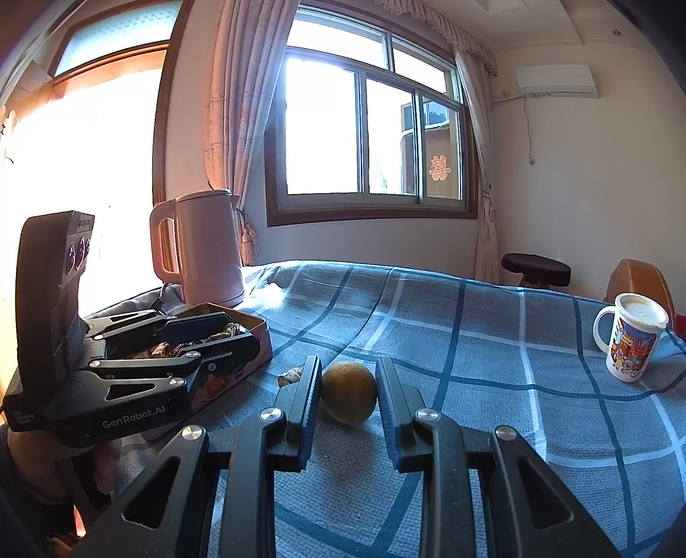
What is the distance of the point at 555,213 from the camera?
1.65 m

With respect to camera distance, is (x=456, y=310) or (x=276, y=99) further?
(x=276, y=99)

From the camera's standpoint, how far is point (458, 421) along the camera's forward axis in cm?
20.2

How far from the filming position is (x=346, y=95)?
49.95 inches

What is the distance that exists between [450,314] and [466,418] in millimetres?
197

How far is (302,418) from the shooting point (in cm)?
7.7

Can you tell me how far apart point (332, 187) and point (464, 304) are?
1254 millimetres

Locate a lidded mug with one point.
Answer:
(630, 344)

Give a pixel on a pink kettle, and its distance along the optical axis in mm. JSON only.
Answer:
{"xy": [206, 249], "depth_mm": 435}

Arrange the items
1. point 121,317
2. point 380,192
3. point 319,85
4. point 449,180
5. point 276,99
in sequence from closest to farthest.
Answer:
point 121,317, point 276,99, point 319,85, point 380,192, point 449,180

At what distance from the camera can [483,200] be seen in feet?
6.60

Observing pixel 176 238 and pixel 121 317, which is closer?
pixel 121 317

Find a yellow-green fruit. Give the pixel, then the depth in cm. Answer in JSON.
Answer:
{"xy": [348, 392], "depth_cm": 10.1}

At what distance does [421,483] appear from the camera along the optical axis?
14.8 centimetres

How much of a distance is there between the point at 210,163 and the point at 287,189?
0.44 meters

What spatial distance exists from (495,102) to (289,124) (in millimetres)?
2075

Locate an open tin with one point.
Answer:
(257, 331)

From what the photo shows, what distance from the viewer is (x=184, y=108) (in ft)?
2.56

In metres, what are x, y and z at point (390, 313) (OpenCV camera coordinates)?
(0.069, 0.027, 0.405)

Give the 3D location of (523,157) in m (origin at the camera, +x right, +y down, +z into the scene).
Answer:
(1.612, -1.250, 1.743)

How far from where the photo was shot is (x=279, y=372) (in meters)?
0.28

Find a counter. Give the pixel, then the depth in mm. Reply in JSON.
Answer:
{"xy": [493, 344], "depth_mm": 318}
